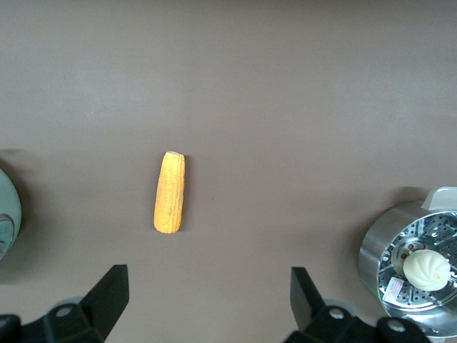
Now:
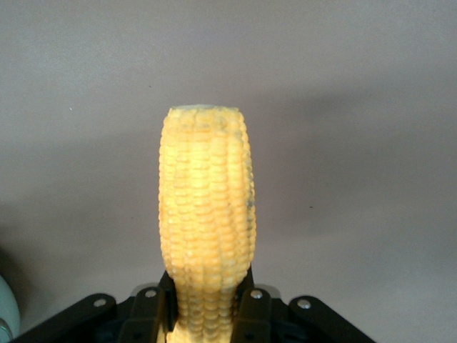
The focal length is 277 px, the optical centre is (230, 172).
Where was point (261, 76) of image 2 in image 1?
[194, 117]
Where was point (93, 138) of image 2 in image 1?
[98, 130]
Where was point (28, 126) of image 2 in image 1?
[67, 117]
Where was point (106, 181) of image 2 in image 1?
[98, 156]
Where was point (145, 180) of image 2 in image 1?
[120, 160]
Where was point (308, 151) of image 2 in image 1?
[214, 164]
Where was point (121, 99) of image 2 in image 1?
[119, 113]
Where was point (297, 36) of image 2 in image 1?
[215, 101]
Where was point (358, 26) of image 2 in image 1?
[247, 103]
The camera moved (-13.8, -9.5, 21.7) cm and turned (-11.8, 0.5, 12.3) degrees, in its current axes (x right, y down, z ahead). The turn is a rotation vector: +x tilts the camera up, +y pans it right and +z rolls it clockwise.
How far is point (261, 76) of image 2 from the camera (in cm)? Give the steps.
Match in image 1: (194, 117)
Lens distortion: small
Corrected for the turn = (194, 117) rotated by (11.8, -0.5, -12.3) degrees = (171, 65)
Disparity in x = 171 - 261 = -90 px
Pixels from centre = 171 - 230 = -59 px
Depth = (focal length · move right - pixels from centre · move ahead) / disparity = (277 · (-13.8) - (-59) · 21.7) / (-90) = (-3822.6 - (-1280.3)) / (-90) = -2542.3 / (-90) = 28.2 cm
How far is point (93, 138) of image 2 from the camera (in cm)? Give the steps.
Match in image 1: (98, 130)
Lens distortion: small
Corrected for the turn = (98, 130) rotated by (11.8, -0.5, -12.3) degrees = (77, 101)
Disparity in y = 101 - 138 = -37 px
Pixels from centre = 101 - 172 = -71 px
Depth = (focal length · move down - pixels from centre · move ahead) / disparity = (277 · (-9.5) - (-71) · 21.7) / (-37) = (-2631.5 - (-1540.7)) / (-37) = -1090.8 / (-37) = 29.5 cm
